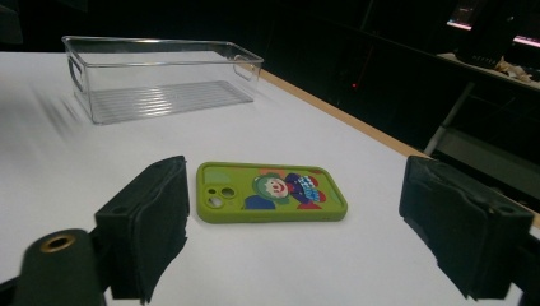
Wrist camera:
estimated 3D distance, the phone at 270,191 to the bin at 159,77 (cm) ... 21
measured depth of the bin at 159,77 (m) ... 0.35
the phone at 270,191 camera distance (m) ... 0.28
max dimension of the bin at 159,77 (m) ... 0.23
